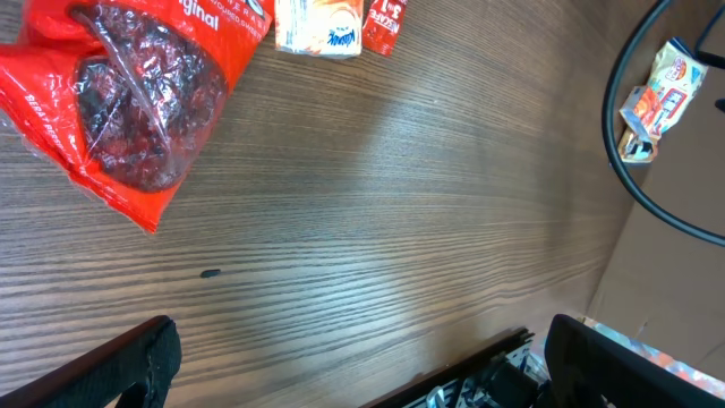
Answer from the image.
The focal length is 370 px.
Between the spot at pixel <680, 383> and the spot at pixel <551, 193>, the lens is nearest to the spot at pixel <680, 383>.
Measured from the camera, the spot at pixel <376, 350> is 404 millimetres away.
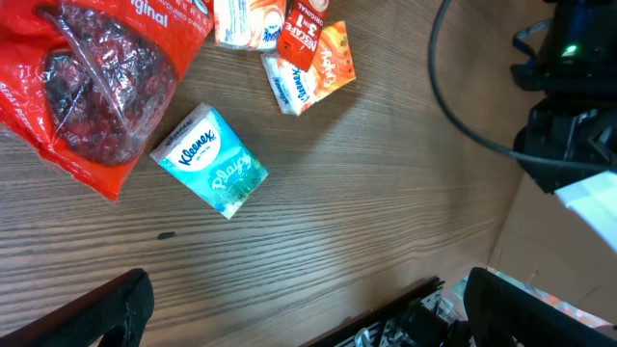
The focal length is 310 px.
Between the spot at pixel <132, 55> and the spot at pixel <425, 37>, the lens is nearest to the spot at pixel <132, 55>.
Measured from the camera, the spot at pixel <490, 16> is 463 millimetres away.
